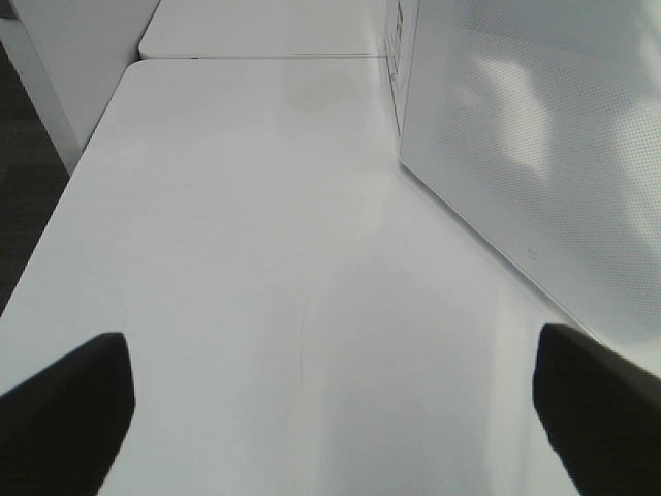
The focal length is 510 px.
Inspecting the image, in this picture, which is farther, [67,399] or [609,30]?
[609,30]

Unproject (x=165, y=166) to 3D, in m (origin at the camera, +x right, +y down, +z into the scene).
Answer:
(-0.172, -0.062, 0.540)

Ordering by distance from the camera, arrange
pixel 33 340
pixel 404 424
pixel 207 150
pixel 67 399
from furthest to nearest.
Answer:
pixel 207 150, pixel 33 340, pixel 404 424, pixel 67 399

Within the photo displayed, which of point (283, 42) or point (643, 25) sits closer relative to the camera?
point (643, 25)

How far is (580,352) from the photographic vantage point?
10.2 centimetres

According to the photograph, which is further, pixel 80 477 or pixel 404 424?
pixel 404 424

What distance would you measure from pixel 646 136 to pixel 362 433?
0.254 metres

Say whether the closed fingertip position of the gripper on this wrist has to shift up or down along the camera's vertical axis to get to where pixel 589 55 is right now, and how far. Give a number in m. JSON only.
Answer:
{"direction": "up", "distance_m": 0.132}

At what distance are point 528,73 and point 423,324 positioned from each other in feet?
0.654

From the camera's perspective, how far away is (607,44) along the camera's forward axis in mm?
290

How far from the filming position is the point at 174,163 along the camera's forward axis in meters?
0.543

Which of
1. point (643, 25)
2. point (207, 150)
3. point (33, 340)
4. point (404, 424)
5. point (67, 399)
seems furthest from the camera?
point (207, 150)

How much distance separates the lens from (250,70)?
667 mm

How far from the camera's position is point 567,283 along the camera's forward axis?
0.399 metres

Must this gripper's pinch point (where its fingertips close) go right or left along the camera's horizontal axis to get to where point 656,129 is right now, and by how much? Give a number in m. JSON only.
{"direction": "right", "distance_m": 0.182}

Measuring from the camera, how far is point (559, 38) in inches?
12.46

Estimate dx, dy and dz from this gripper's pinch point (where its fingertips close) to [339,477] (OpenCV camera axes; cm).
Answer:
(0.7, 13.0, 20.8)

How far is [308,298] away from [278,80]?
0.338 meters

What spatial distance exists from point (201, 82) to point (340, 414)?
0.462m

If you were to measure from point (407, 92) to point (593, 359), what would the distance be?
41.9 cm

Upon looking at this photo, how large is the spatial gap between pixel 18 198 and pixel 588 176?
5.506ft

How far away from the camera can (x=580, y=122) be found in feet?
1.069

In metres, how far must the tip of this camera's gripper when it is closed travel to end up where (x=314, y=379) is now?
0.266

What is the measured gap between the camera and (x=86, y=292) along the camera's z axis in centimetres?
43.1

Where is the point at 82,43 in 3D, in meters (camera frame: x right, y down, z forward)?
(-0.269, -0.198, 0.561)

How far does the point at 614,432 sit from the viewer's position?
9.2 cm

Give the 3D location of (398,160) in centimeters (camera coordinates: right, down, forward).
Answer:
(7.4, -6.9, 54.2)
